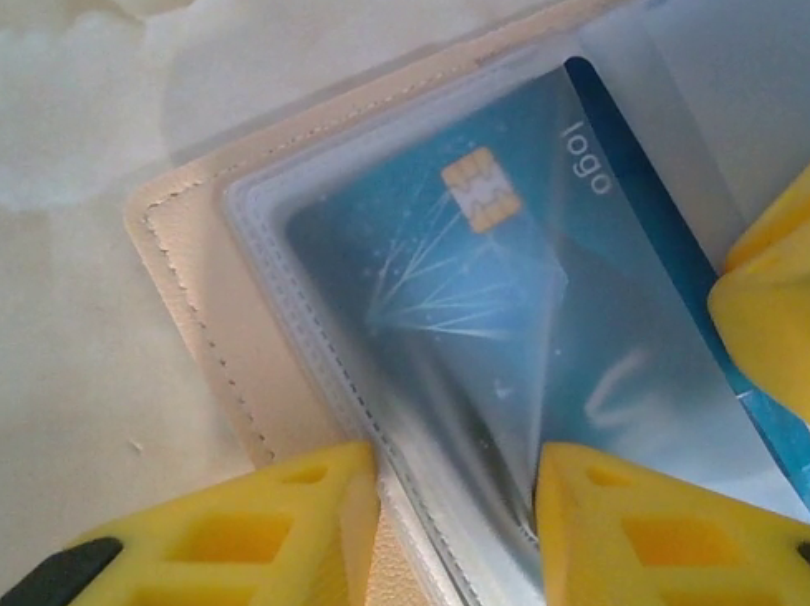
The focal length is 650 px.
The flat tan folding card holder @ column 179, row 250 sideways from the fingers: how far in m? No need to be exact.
0.04 to the left
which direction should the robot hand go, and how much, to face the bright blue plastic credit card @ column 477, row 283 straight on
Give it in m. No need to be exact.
0.00 to the right, 0.02 up
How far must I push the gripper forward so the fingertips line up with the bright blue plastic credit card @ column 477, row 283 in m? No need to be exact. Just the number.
0.02
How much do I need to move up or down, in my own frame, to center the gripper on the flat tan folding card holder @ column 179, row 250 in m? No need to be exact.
0.03 up
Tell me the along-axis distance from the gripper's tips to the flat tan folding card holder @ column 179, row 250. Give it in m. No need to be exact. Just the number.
0.02
